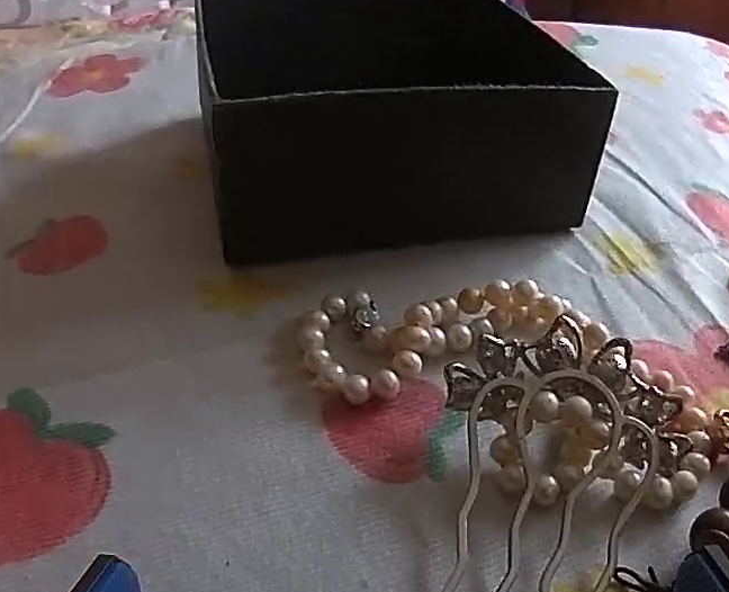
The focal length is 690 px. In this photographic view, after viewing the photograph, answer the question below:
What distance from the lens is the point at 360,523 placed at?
0.487ft

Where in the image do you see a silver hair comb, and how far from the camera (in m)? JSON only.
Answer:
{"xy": [550, 357], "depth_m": 0.165}

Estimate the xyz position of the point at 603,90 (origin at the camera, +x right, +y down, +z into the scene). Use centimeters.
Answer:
(7.5, -6.7, 20.5)

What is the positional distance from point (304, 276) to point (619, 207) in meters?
0.129

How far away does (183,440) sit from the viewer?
16.5 cm

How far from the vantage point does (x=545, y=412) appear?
157 mm

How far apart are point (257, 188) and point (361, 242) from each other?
0.134 feet

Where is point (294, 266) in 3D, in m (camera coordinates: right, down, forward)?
(-0.022, -0.010, 0.219)

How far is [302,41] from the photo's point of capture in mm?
288

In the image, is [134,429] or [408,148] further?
[408,148]

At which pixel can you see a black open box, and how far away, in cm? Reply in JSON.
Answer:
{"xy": [401, 131], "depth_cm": 19.8}

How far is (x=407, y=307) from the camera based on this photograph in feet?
0.678

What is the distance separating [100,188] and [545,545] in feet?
0.677

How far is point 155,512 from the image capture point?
5.84 inches

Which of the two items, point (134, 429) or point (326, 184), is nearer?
point (134, 429)

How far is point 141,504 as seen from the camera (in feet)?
0.492

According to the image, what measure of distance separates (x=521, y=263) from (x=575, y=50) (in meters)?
0.249

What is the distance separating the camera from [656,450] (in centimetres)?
15.2

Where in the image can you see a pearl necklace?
[412, 339]

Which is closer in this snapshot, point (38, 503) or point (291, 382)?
point (38, 503)
